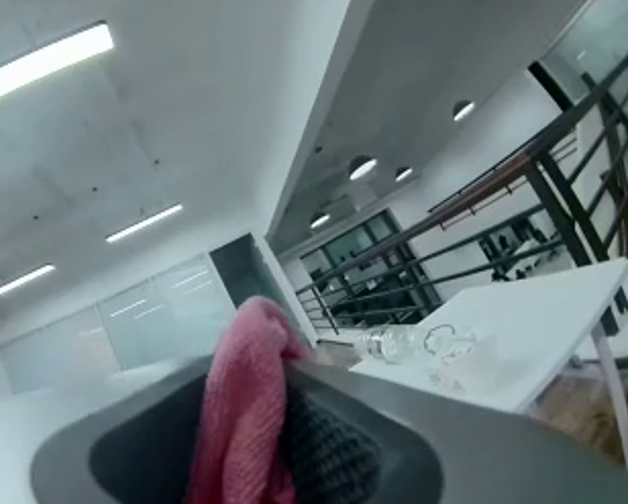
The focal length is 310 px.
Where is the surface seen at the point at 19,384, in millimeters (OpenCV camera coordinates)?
(-4852, 2597, 3722)

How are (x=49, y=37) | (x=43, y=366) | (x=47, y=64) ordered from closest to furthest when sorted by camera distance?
(x=47, y=64), (x=49, y=37), (x=43, y=366)

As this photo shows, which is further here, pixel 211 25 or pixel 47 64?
pixel 211 25

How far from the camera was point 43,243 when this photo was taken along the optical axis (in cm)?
410.5

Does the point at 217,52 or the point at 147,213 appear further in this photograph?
the point at 147,213

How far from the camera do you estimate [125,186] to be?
160.11 inches

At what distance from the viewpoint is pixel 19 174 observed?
2546 mm

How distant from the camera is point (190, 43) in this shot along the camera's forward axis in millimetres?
2408

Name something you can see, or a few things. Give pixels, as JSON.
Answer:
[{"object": "cloth", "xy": [227, 496]}]

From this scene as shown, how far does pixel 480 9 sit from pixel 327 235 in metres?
5.083

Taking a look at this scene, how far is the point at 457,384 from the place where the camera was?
0.502 meters

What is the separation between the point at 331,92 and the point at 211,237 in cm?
369.8

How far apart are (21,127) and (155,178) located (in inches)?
91.62

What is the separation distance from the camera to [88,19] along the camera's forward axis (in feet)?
5.158

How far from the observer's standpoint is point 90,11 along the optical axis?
1.518 metres

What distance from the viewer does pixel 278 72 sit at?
7.632 ft

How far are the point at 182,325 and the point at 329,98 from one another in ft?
13.678

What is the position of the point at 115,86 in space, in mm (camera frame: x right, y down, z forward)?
(-1971, -1637, 2365)
